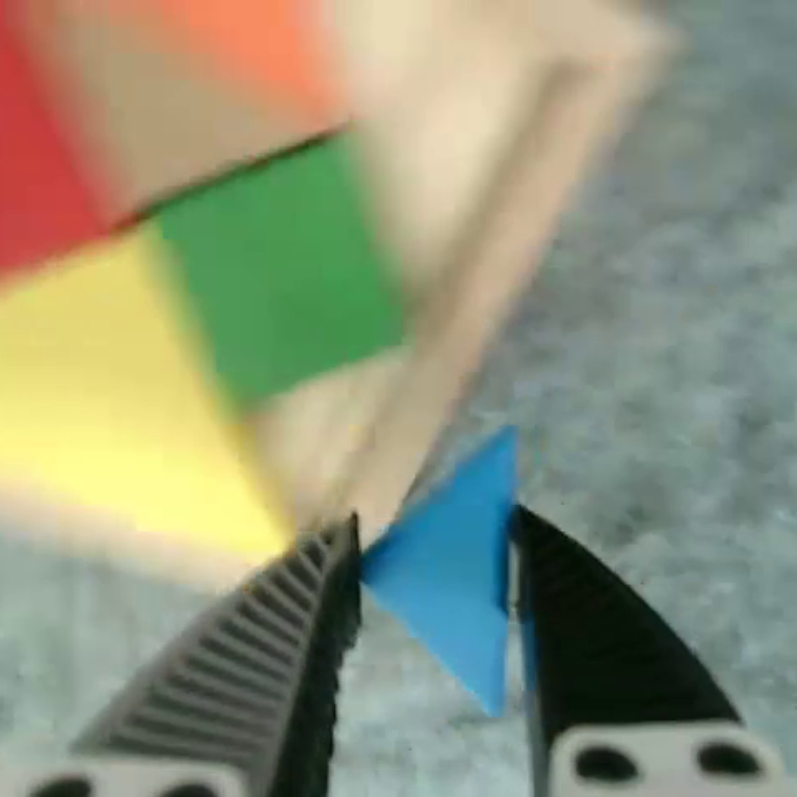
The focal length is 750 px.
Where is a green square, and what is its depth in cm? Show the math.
Location: (286, 278)
Edge pixels: (245, 168), (323, 371)
Size in pixels = √((323 − 245)² + (371 − 168)²) = 217 px
True size ≈ 3.3 cm
Distance from the camera = focal length × true size ÷ size in pixels = 750 × 3.3 ÷ 217 = 11.4 cm
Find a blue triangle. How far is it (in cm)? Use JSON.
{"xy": [434, 572], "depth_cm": 11.8}
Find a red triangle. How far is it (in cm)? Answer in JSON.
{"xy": [7, 198], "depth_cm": 9.7}
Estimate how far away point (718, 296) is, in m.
0.134
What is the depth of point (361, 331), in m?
0.118
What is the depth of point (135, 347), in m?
0.114
